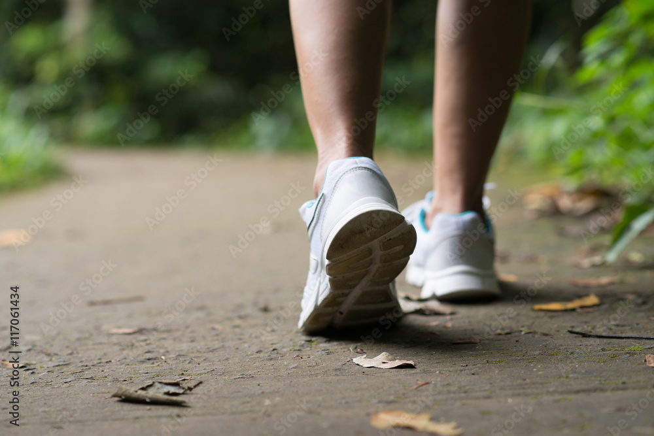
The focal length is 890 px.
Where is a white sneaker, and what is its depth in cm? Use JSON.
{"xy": [353, 248], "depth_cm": 90.2}
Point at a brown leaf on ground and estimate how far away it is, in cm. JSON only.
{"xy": [569, 304], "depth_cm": 108.8}
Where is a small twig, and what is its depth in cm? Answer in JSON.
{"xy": [147, 397], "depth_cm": 83.0}
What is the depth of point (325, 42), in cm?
97.2
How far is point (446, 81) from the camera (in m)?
1.163
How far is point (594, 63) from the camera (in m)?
1.462
